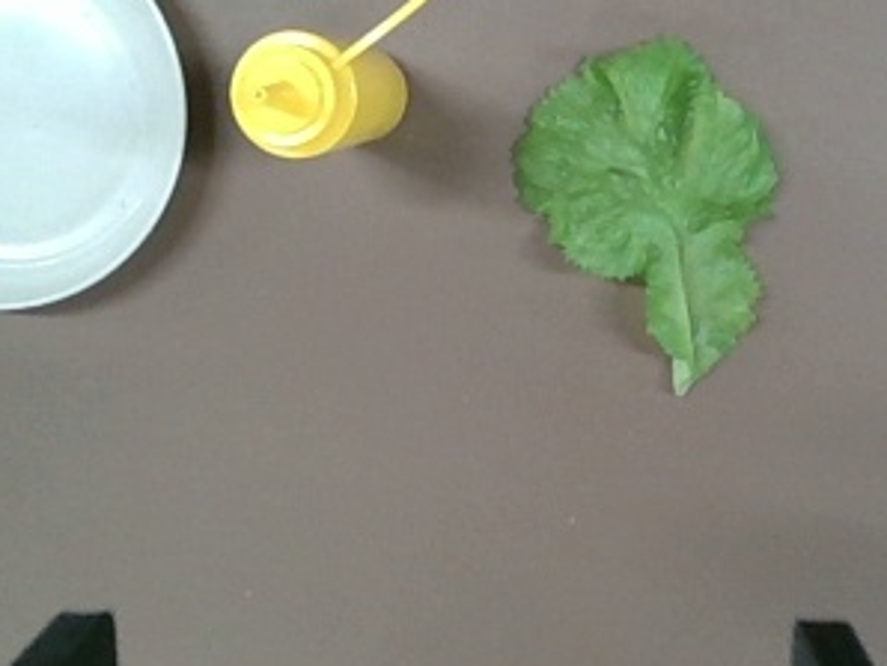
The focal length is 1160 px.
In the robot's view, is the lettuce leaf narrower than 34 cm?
yes
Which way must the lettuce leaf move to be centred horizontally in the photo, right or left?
left
